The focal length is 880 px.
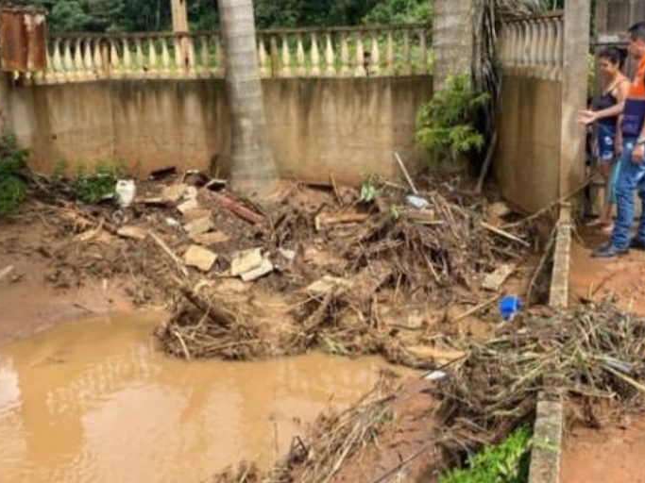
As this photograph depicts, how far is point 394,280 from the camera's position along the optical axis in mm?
8896

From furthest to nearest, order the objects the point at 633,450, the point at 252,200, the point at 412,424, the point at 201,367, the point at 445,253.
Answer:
the point at 252,200 → the point at 445,253 → the point at 201,367 → the point at 412,424 → the point at 633,450

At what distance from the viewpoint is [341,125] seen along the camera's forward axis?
10.8 m

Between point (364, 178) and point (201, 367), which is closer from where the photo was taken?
point (201, 367)

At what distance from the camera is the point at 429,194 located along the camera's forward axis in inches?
386

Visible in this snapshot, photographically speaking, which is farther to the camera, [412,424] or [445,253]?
[445,253]

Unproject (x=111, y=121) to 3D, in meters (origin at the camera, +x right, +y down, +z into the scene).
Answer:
(-2.77, -1.59, 11.62)

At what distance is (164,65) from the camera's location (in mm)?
11259

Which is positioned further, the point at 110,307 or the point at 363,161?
the point at 363,161

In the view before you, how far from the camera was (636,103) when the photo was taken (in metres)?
7.18

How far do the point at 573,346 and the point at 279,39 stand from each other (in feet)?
22.8

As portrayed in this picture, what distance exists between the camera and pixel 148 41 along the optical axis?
1128 centimetres

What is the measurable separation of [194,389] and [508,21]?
5.32 metres

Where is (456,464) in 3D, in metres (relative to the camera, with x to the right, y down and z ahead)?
(0.73, 1.22, 4.79)

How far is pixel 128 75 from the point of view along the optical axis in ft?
37.5

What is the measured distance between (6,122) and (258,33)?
335 cm

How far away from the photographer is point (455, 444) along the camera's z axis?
4.78 meters

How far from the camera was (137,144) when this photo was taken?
38.1ft

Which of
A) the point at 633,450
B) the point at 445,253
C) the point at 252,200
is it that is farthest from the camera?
the point at 252,200

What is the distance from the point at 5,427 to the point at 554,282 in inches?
167

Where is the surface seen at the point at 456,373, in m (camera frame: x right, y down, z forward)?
(0.80, 0.79, 5.23)

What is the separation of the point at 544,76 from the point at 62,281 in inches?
212

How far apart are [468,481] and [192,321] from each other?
4191mm
